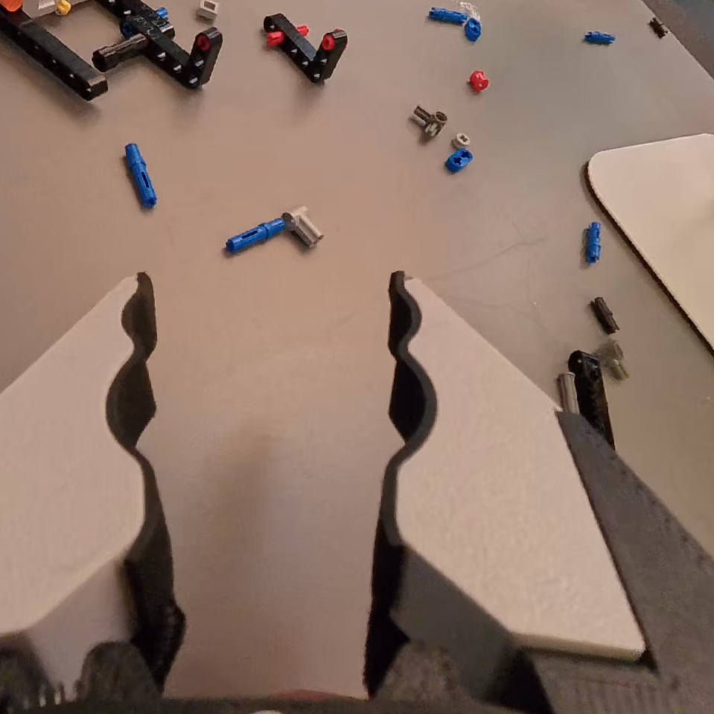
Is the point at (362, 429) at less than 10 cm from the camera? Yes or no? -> no
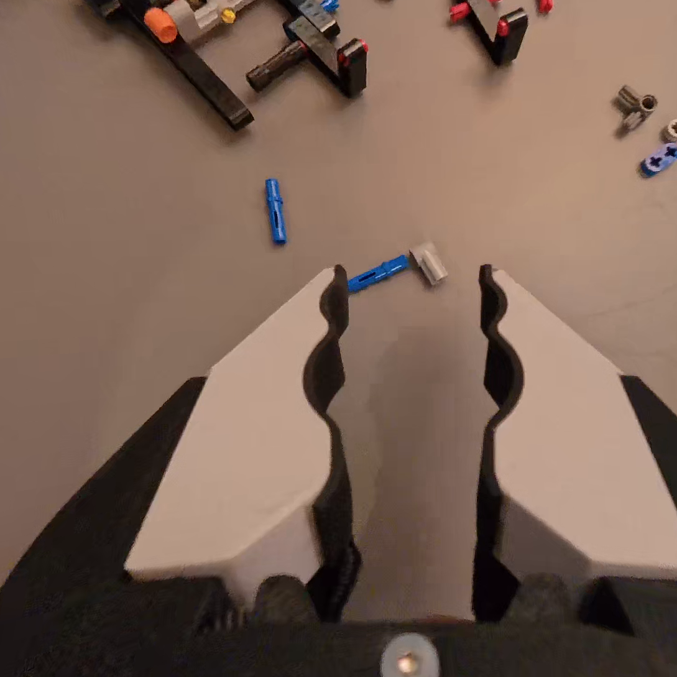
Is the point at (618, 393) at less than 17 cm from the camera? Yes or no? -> yes
